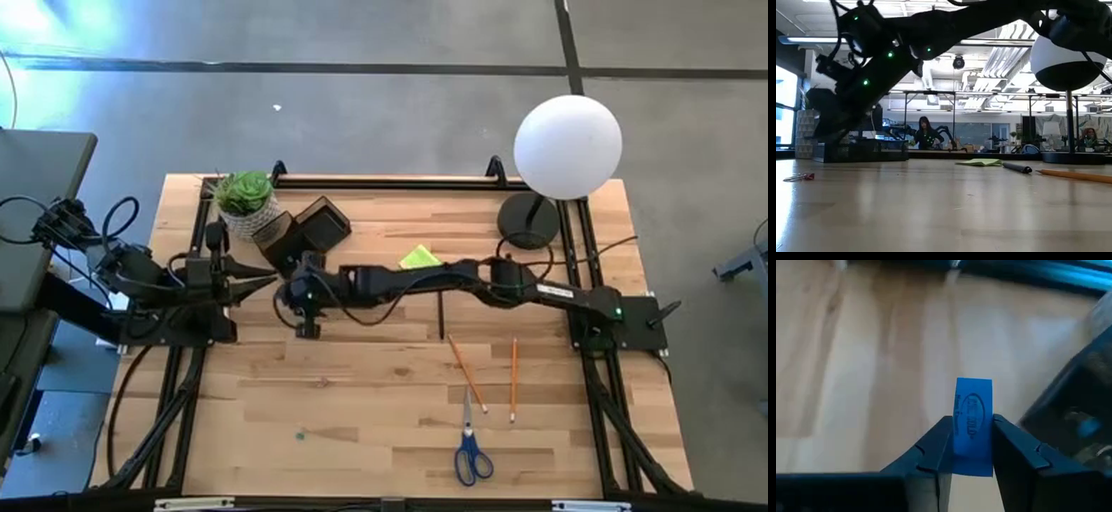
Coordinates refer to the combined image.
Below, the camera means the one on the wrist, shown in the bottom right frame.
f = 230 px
Input: What is the Euclidean distance from the gripper fingertips to the small blue eraser located at (974, 425)?
a: 23 mm
b: 91 mm
c: 11 mm
d: 45 mm
Output: c
